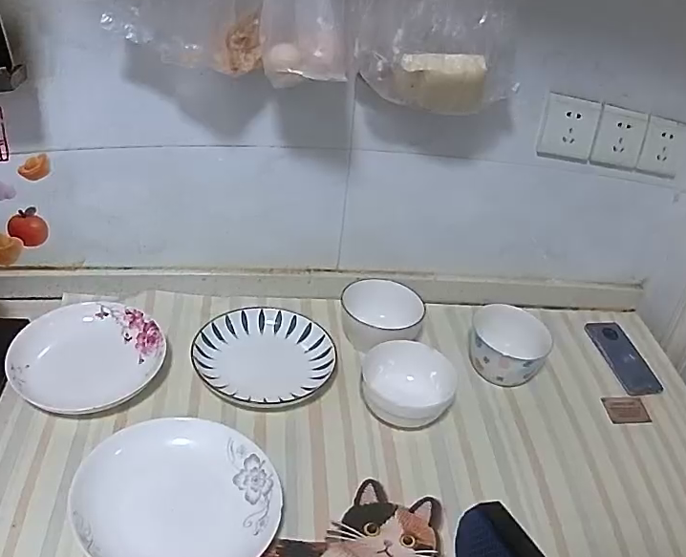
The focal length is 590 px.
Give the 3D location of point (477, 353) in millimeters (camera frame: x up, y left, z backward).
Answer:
(-99, -188, -788)

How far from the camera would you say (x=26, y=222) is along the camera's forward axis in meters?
0.744

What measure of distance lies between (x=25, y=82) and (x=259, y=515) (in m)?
0.587

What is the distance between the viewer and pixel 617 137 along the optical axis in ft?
2.539

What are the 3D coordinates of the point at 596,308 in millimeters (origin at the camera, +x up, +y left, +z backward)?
(-42, -450, -956)

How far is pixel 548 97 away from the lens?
2.392ft

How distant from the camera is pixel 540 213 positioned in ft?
2.775

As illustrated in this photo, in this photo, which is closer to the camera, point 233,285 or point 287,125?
point 287,125

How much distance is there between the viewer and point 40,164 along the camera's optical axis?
694 mm

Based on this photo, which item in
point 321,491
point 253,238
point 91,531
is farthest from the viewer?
point 253,238

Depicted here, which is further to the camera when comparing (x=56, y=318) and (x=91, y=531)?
(x=56, y=318)

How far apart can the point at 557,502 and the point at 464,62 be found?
511mm

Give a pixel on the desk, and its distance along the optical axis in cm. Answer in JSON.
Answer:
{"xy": [545, 480], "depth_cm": 66.2}

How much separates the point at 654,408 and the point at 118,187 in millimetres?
845

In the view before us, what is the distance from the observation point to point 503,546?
10.1 cm

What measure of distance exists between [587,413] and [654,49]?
20.19 inches

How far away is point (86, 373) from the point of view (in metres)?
0.693

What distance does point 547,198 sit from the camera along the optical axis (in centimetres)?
82.9
